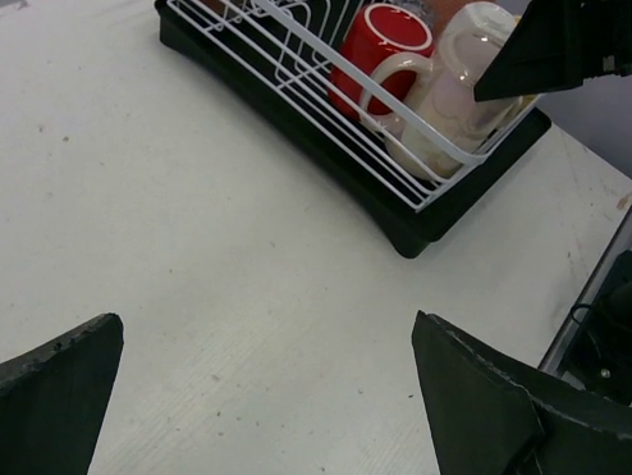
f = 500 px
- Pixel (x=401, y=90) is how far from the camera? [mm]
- approximately 488 mm
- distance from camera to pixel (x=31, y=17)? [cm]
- approximately 56.9 cm
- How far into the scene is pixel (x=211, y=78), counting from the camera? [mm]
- approximately 591 mm
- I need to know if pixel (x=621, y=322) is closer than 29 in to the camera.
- yes
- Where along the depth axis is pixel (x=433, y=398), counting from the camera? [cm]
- approximately 12.9 cm
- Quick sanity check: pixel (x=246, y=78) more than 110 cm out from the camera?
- no
